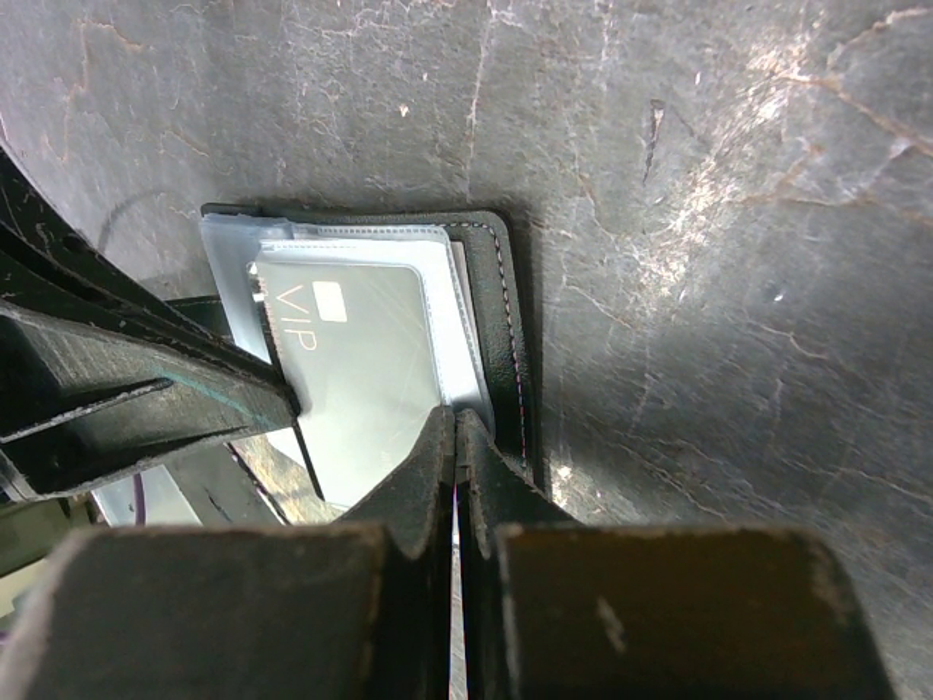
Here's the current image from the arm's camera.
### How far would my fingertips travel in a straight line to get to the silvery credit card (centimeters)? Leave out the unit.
3.8

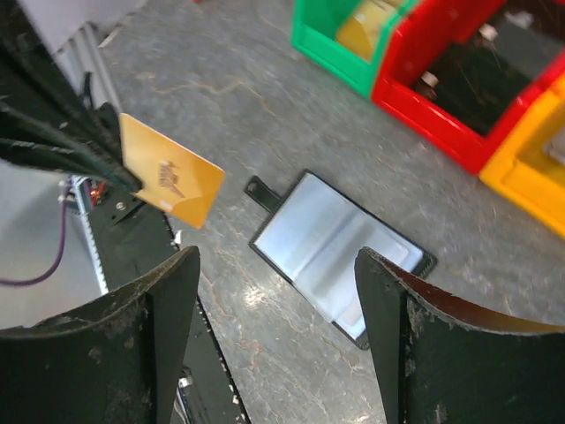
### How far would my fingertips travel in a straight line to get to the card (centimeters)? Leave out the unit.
7.0

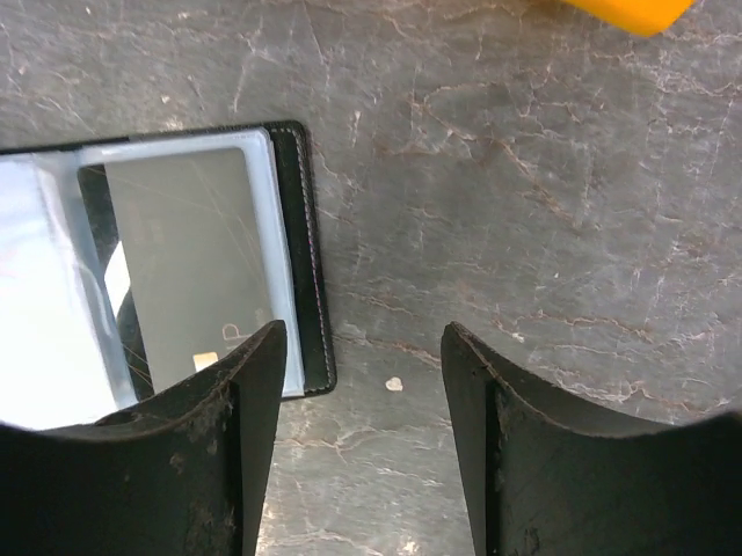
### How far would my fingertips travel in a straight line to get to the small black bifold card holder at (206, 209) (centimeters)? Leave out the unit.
6.9

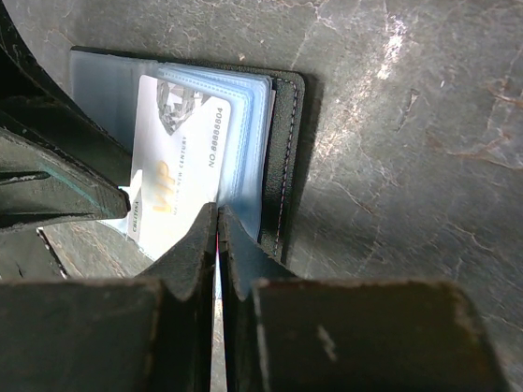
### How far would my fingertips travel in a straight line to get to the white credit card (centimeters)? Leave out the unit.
3.8

